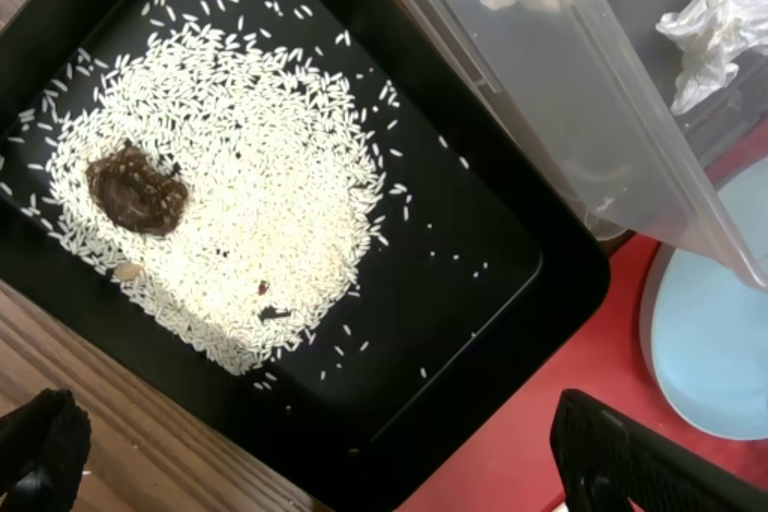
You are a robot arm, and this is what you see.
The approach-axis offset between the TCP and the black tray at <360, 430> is 136 millimetres.
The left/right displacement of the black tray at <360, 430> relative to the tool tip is 24 millimetres right.
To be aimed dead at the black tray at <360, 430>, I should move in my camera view down.
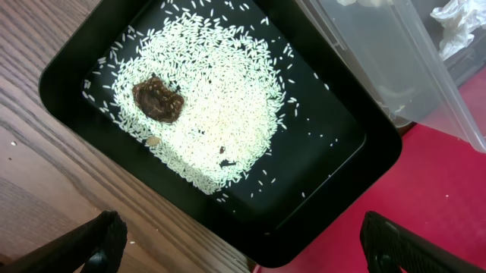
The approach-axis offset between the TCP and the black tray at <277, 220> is 141 millimetres.
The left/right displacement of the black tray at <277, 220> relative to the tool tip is 39 millimetres right.
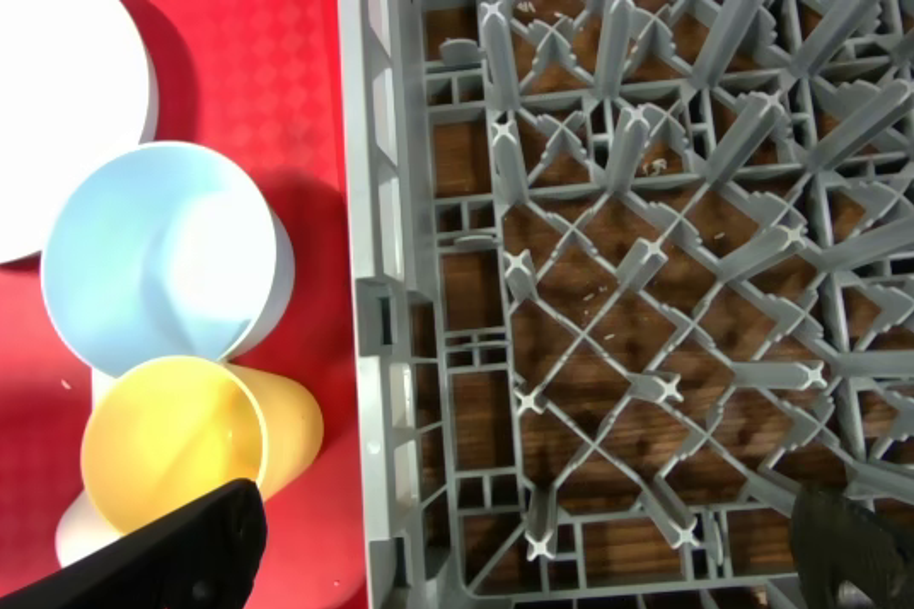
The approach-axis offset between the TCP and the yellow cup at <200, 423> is 158 millimetres.
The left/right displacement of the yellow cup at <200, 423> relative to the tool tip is 168 millimetres left.
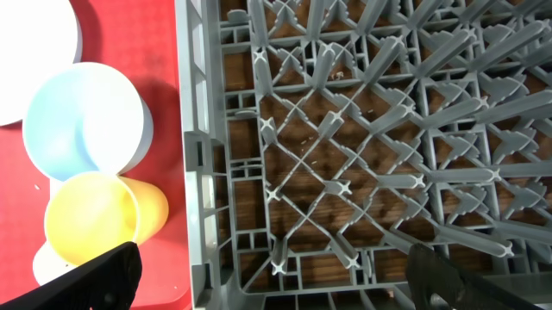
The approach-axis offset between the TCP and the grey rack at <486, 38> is 237 millimetres.
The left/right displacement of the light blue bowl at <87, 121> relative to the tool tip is 205 millimetres left.
